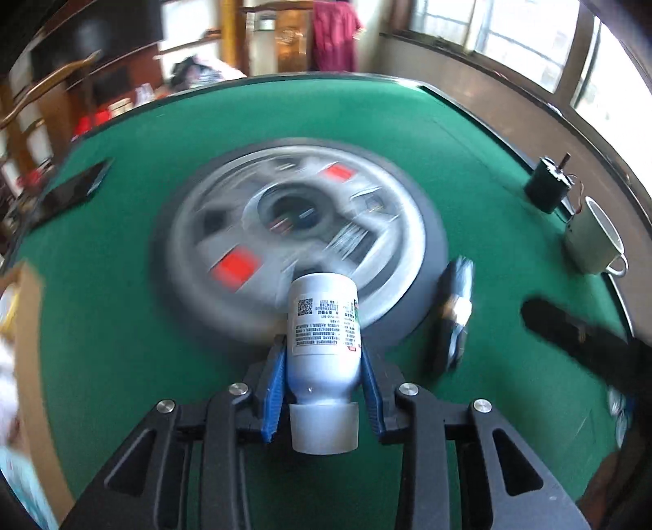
The breadth of the white bottle at <324, 348> is about 2.9 cm.
